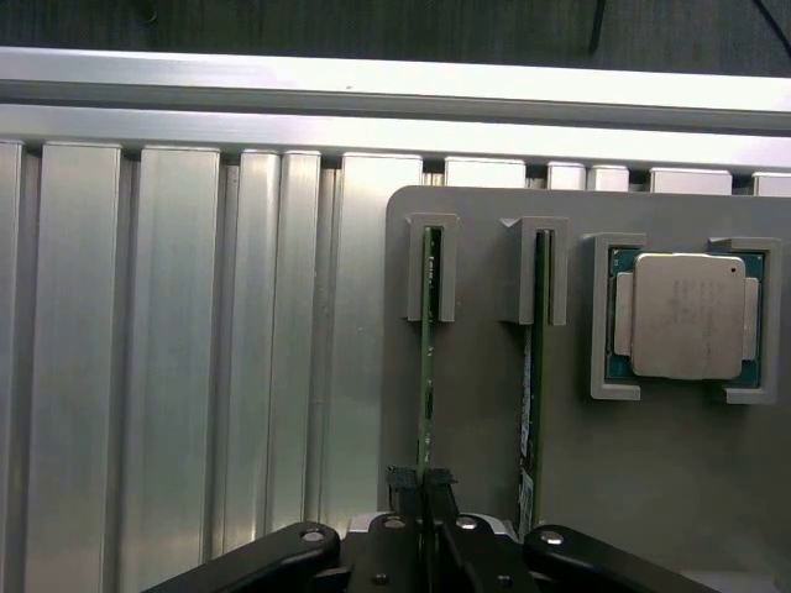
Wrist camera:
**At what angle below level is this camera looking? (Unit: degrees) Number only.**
87

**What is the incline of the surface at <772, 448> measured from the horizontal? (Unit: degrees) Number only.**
0

